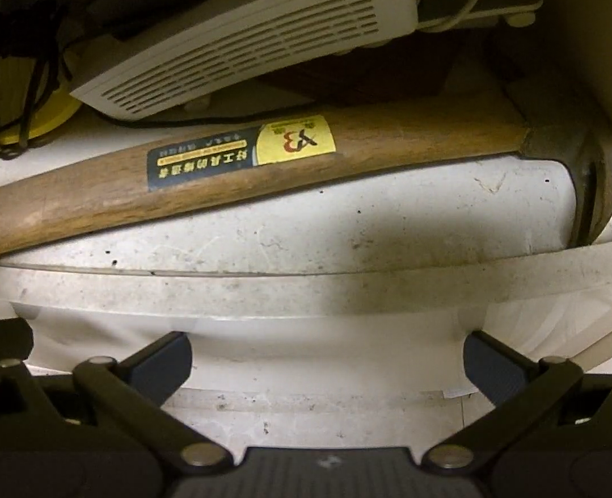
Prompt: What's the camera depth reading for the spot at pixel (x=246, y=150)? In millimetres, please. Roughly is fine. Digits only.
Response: 138

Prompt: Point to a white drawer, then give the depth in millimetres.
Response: (x=386, y=279), 131 millimeters

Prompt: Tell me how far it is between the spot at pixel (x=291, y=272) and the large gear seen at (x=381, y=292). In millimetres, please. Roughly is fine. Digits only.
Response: large gear not found

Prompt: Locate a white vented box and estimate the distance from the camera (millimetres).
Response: (x=261, y=24), 129 millimeters

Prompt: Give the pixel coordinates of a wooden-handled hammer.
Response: (x=239, y=177)

